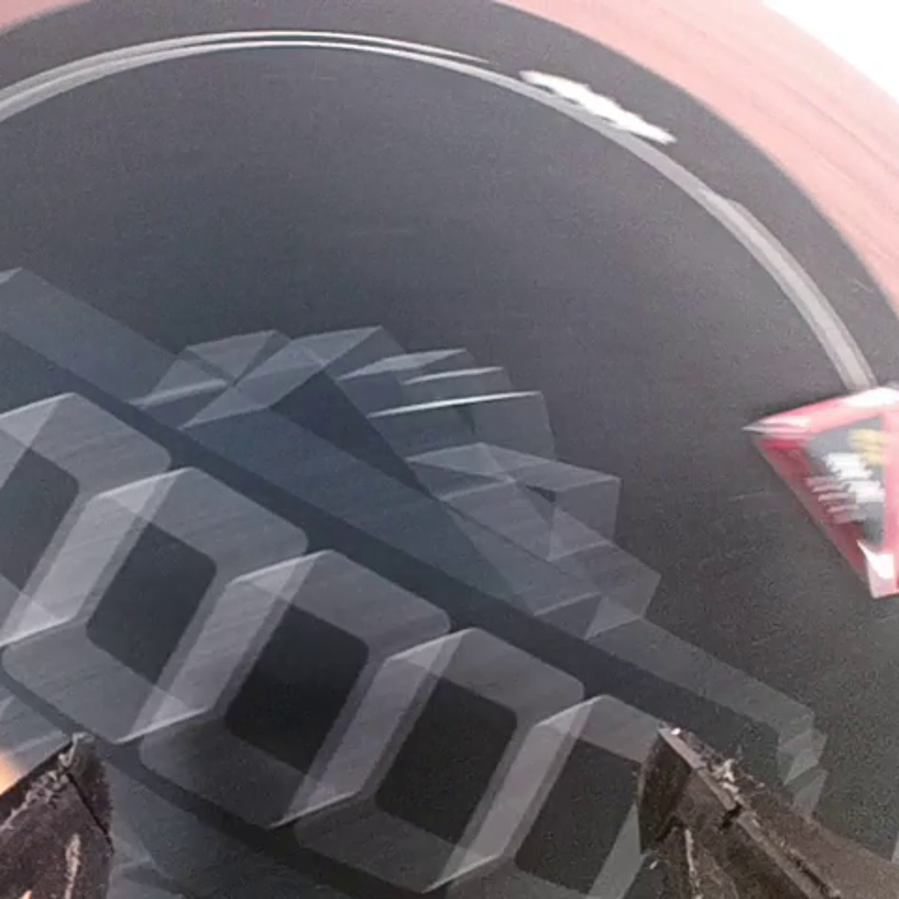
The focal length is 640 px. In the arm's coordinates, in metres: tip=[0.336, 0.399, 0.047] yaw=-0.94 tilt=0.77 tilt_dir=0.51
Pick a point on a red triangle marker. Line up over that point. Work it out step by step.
Red triangle marker: at (845, 450)
Spot straight below the gripper: (365, 759)
Gap right in the picture ≈ 0.143 m
Gap up in the picture ≈ 0.067 m
Picture right, in the arm's axes = (cos(yaw), sin(yaw)) = (cos(-0.94), sin(-0.94)) = (0.590, -0.808)
Picture up, in the arm's axes = (-sin(yaw), cos(yaw)) = (0.808, 0.590)
Move = gap right × picture right + gap up × picture up = 0.143 × (0.590, -0.808) + 0.067 × (0.808, 0.590) = (0.139, -0.076) m
Target = tip + move = (0.336, 0.399) + (0.139, -0.076) = (0.475, 0.323) m
Length of the move = √(0.139² + (-0.076)²) = 0.158 m
Lined up before moving (within 0.02 m)? 0.158 ≥ 0.02, so no
